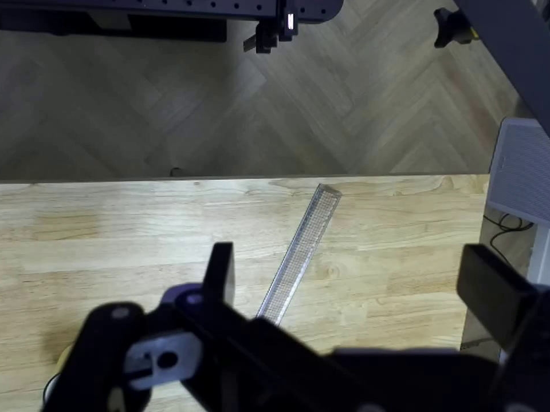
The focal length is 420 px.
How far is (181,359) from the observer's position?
11.5 centimetres

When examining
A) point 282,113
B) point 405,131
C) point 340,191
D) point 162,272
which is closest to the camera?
point 162,272

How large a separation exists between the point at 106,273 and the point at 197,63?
96.1cm

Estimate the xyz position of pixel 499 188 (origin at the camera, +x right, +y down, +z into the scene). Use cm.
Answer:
(97.9, -7.6, 185.0)

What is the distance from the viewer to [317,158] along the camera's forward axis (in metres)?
1.632

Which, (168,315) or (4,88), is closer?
(168,315)

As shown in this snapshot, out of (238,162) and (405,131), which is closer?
(238,162)

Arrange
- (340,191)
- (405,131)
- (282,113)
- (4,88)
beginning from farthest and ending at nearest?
1. (405,131)
2. (282,113)
3. (4,88)
4. (340,191)

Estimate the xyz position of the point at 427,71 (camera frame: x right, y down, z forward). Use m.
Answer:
(0.603, -0.534, 1.675)

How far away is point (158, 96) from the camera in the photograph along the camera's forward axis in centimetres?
141.0

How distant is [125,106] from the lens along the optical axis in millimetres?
1386

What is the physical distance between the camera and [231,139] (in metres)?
1.516

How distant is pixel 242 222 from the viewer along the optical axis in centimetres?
69.9

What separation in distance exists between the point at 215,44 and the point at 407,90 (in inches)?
30.20

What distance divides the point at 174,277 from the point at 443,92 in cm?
145.2

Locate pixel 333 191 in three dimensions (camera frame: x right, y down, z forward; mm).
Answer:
(101, -25, 729)

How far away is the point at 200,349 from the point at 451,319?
881mm

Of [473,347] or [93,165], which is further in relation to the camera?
[473,347]

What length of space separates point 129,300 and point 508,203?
167.7cm

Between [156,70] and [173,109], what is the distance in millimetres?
133

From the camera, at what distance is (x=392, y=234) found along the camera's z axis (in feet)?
2.580

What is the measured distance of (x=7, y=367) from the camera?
2.144 feet

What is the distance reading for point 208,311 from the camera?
11.0cm
